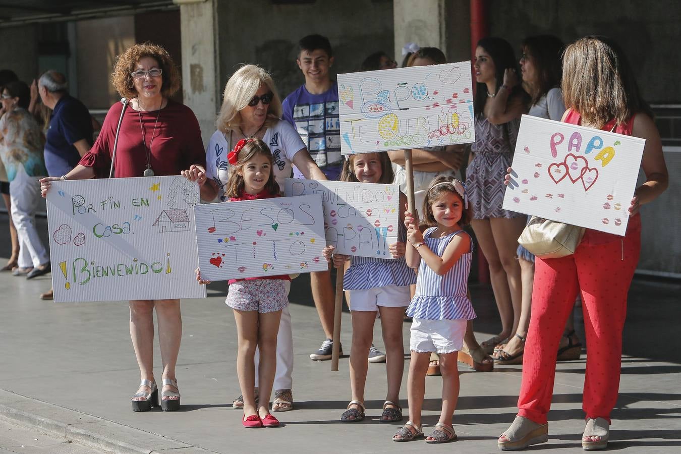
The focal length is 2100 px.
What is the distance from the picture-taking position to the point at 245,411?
34.7 feet

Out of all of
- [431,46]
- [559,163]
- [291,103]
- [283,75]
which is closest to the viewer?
[559,163]

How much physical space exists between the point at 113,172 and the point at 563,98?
2.79m

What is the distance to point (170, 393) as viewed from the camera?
11.3 m

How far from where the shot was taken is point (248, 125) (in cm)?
1130

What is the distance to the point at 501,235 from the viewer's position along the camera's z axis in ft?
44.0

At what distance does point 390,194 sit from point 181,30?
13.9 metres

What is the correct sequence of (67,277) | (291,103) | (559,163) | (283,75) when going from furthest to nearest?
(283,75), (291,103), (67,277), (559,163)

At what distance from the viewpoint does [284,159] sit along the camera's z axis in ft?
37.4

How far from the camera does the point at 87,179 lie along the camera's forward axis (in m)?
11.3

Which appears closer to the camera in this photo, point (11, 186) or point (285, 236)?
point (285, 236)

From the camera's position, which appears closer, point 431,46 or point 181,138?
point 181,138

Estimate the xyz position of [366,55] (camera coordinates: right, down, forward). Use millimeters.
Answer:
(321, -2074, 25406)

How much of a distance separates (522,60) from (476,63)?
453 mm

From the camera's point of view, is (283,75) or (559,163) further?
(283,75)

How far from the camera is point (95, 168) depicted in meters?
11.6

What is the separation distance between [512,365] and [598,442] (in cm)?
374

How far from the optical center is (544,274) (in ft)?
31.8

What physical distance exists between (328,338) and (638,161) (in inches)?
199

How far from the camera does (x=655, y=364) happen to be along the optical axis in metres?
13.0

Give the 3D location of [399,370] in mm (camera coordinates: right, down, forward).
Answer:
(300, 726, 10617)

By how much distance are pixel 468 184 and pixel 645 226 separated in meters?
6.26

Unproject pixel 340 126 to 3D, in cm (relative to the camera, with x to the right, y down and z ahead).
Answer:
(0, -51, 1062)
